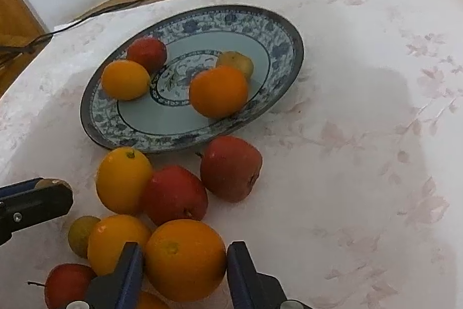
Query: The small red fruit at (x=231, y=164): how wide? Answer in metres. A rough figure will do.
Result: Roughly 0.03 m.
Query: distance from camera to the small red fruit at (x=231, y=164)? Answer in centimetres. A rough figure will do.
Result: Roughly 14 cm.
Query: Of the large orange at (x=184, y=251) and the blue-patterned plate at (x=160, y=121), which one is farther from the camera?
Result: The blue-patterned plate.
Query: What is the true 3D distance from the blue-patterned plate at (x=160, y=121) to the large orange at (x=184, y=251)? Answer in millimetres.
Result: Roughly 119 mm.
